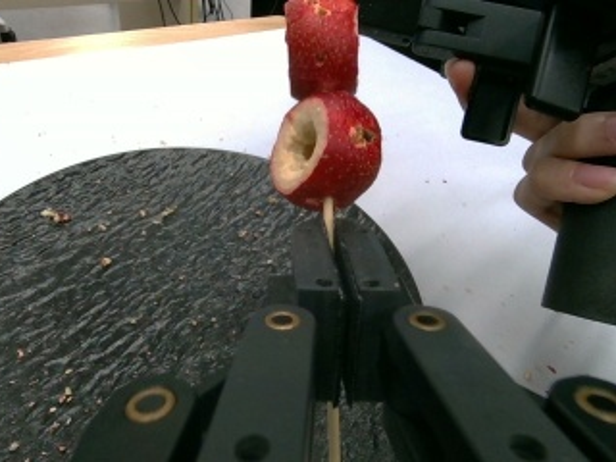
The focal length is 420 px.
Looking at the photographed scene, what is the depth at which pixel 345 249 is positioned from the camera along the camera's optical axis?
0.09m

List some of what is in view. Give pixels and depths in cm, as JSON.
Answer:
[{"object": "dark round plate", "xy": [72, 289], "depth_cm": 17.9}]

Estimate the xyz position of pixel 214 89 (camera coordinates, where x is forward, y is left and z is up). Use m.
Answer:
(0.365, 0.083, 0.125)

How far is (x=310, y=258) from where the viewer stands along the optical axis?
0.291 feet

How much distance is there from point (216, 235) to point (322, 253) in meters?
0.14

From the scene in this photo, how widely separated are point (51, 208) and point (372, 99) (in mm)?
303

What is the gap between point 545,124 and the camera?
6.17 inches

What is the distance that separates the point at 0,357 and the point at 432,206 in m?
0.26

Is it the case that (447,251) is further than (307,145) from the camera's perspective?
Yes

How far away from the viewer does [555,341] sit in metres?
0.23

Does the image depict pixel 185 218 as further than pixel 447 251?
No

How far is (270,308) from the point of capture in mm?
76

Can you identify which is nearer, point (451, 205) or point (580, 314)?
point (580, 314)

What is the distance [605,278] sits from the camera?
0.13m

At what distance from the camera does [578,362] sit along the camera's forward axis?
0.22 meters

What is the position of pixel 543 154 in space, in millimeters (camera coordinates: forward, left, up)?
(148, -81, 26)

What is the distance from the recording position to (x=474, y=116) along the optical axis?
6.32 inches

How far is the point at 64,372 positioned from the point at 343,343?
12.5cm
